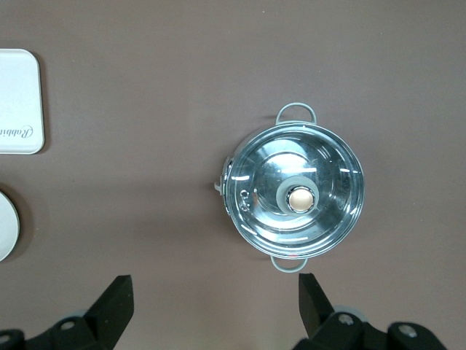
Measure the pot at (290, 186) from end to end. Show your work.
Real size ≈ 24.6 cm
Endpoints: (244, 238), (343, 141)
Apparent size = √((343 - 244)² + (238 - 141)²) = 139 px
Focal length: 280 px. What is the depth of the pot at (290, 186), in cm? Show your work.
Distance = focal length · real size / apparent size = 280 · 24.6 / 139 = 49.6 cm
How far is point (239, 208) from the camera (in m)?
0.522
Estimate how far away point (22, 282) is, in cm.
66.8
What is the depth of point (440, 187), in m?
0.619
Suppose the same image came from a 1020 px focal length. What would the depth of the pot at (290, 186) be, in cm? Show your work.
Distance = focal length · real size / apparent size = 1020 · 24.6 / 139 = 180.5 cm
